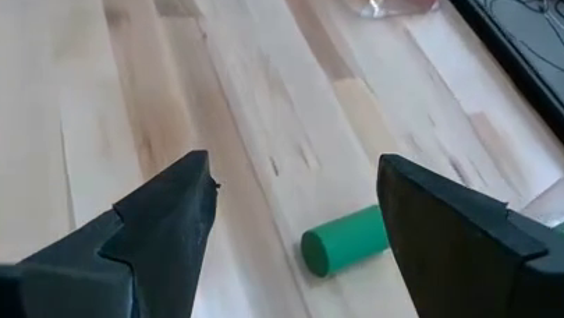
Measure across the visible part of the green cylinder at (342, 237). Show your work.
True size ~ 3.0 cm
Edges: (335, 219), (353, 265)
Size in the image = sqrt((353 - 335)**2 + (265 - 219)**2) = 49 px
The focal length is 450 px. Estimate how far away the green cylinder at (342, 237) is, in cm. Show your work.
Distance = focal length * true size / size in the image = 450 * 3.0 / 49 = 27.6 cm
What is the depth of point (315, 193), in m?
0.324
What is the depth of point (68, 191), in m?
0.273
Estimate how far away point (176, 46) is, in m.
0.371
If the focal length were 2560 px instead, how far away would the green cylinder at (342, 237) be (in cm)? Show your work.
Distance = focal length * true size / size in the image = 2560 * 3.0 / 49 = 156.7 cm
